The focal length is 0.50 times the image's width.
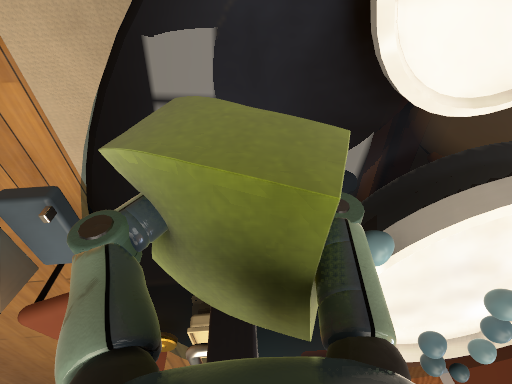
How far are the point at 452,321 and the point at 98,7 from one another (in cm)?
129.0

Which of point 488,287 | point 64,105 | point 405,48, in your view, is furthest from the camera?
point 64,105

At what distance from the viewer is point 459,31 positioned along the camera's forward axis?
22.8 centimetres

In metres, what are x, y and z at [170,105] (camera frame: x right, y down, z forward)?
(-0.022, -0.023, 0.069)

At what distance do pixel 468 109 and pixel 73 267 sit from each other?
33.1 cm

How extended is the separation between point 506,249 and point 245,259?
0.579 m

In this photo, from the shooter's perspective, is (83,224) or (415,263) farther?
(415,263)

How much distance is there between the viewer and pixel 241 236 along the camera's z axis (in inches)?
1.96

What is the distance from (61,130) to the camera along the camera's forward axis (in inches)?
41.16

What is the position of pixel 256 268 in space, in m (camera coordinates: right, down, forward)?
(0.000, 0.016, 0.054)

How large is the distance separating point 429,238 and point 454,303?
1.136 ft

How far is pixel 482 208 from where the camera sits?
31.7 centimetres

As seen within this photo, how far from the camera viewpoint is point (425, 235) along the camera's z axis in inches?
13.24

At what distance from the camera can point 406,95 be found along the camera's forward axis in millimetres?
248

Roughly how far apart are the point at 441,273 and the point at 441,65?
39.0 cm

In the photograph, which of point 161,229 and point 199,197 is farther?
point 161,229

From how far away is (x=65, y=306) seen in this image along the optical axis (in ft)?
3.170

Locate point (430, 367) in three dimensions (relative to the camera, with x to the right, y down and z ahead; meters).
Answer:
(0.331, 0.333, 0.501)

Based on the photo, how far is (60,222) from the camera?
0.317 m

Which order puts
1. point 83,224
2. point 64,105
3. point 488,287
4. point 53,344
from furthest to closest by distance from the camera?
point 53,344, point 64,105, point 488,287, point 83,224

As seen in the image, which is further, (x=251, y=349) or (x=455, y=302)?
(x=455, y=302)

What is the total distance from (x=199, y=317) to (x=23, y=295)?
77.42 inches

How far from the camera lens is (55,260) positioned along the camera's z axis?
0.360 metres
